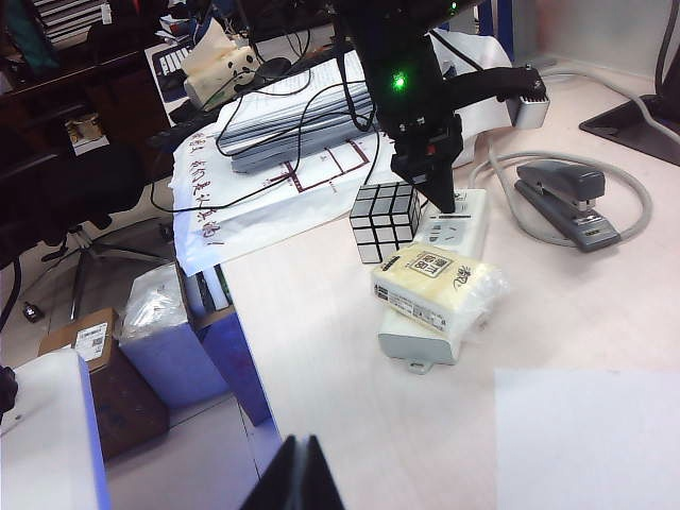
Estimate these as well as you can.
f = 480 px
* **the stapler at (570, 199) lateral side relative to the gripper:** Right
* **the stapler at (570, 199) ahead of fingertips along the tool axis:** 0.329 meters
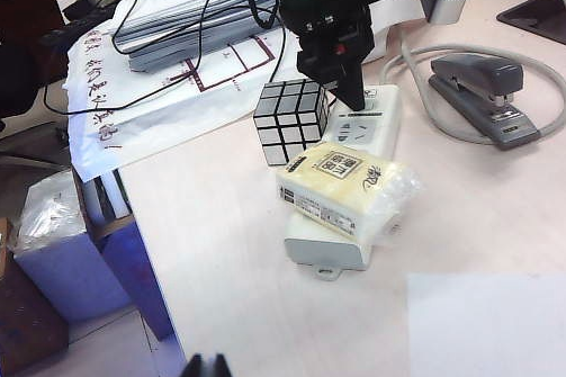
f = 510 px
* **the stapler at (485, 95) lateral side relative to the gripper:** Right
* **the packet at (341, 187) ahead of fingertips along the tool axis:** 0.217 meters
